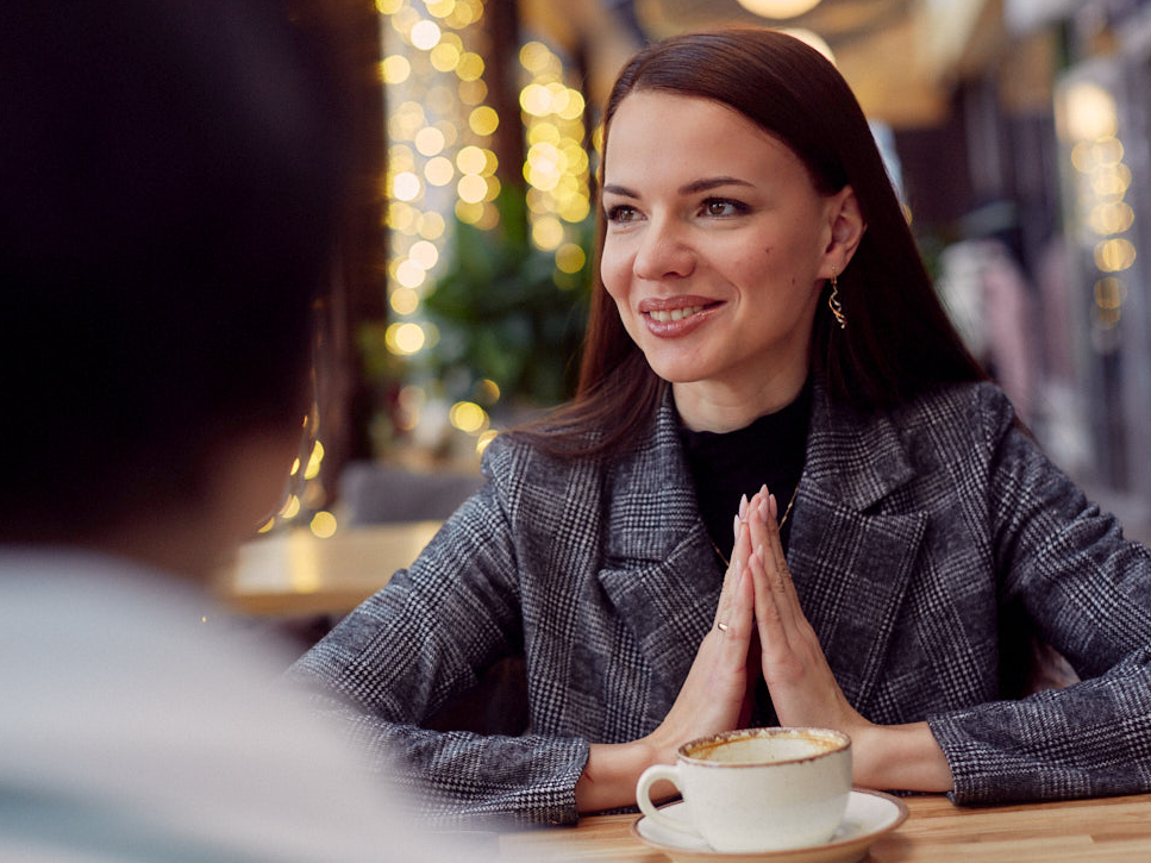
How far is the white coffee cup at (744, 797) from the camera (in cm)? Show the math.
Opposite edges: (636, 789), (850, 789)
True span ≈ 14.7 cm
Span in the image = 850 - 636 = 214 px
Focal length ≈ 1360 px
Depth = focal length · true span / span in the image = 1360 · 14.7 / 214 = 93.4 cm
